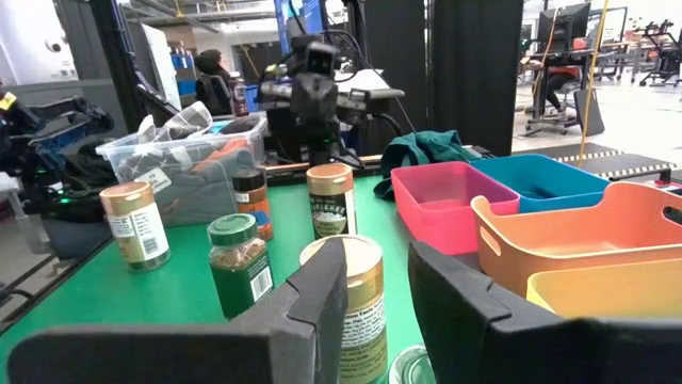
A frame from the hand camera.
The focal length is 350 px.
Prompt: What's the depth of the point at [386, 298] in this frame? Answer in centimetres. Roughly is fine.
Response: Approx. 37 cm.

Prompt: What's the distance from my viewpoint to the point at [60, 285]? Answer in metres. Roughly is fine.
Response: Approx. 0.45 m.

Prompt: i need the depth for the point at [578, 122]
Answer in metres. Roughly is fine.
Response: Approx. 4.05 m.

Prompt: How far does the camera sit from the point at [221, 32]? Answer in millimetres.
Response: Approx. 4258 mm.

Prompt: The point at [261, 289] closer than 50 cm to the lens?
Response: Yes.

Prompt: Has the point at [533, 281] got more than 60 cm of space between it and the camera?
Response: No.

